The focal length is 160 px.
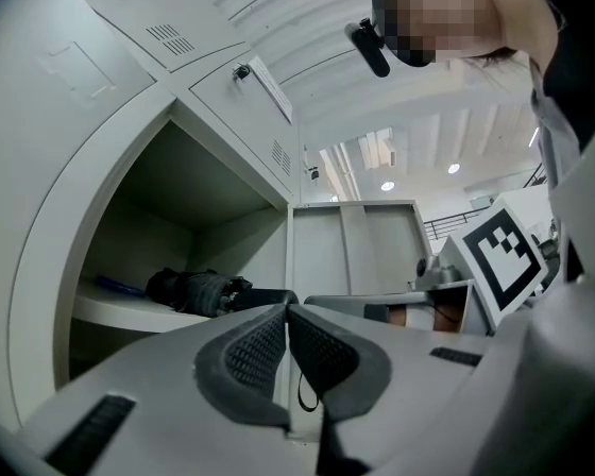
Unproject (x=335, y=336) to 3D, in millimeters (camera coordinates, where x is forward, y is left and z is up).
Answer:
(71, -19, -47)

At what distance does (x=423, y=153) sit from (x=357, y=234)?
21.257 feet

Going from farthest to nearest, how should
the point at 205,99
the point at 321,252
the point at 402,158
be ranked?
the point at 402,158 > the point at 321,252 > the point at 205,99

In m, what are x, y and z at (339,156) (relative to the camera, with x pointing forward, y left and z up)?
(4.259, -1.242, 2.336)

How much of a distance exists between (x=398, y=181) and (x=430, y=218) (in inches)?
73.84

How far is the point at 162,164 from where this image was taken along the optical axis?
0.725 feet

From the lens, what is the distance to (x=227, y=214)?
38.6cm

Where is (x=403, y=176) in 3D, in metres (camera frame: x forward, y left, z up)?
(5.316, -4.062, 2.264)

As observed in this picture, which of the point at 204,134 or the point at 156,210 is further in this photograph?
the point at 156,210

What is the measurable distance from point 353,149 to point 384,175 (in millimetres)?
1872

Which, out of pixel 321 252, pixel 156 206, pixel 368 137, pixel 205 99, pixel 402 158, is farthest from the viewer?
pixel 402 158

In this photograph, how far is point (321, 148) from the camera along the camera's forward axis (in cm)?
150.4

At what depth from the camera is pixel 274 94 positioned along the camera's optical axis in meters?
0.355

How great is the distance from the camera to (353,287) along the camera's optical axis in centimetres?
23.8

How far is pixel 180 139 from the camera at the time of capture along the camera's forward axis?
0.185 m

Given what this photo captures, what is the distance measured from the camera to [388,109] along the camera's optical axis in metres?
1.070

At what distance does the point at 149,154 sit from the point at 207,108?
15.7 cm

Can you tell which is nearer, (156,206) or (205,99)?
(205,99)

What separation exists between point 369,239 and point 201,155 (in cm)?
31.6

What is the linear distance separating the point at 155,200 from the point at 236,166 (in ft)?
0.958

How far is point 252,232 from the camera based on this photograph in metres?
0.359

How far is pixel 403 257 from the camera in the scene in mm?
256

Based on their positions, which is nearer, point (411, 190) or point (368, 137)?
point (368, 137)
